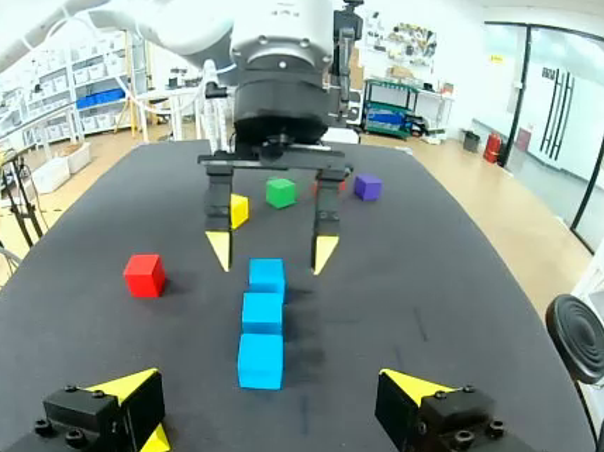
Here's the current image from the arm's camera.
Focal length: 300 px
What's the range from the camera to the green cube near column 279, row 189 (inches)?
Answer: 15.4
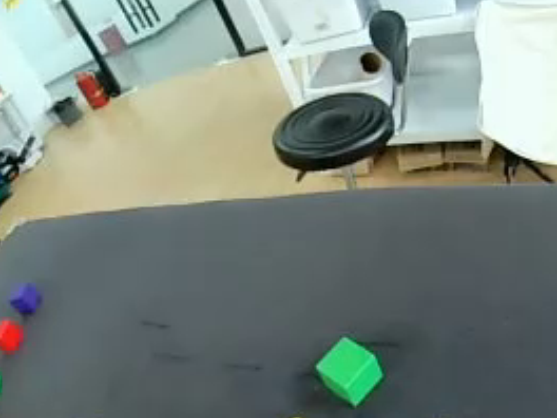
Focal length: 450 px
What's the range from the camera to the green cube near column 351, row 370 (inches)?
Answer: 11.2
